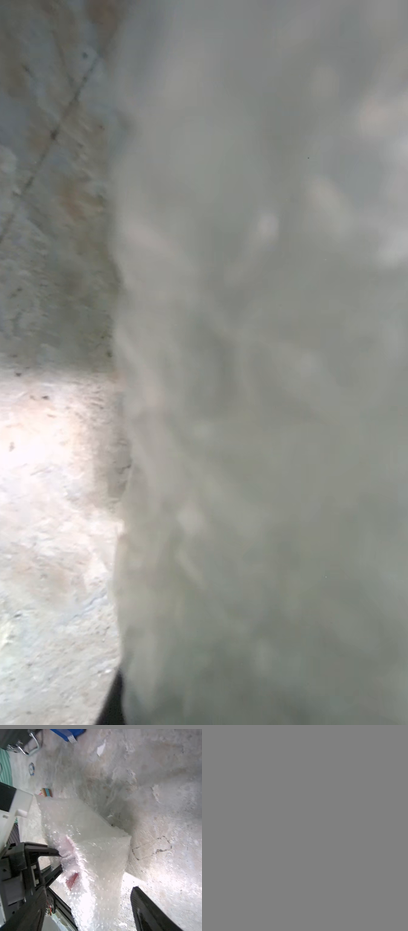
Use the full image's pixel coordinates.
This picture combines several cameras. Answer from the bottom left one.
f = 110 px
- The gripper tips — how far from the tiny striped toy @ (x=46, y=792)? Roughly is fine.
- 30 centimeters
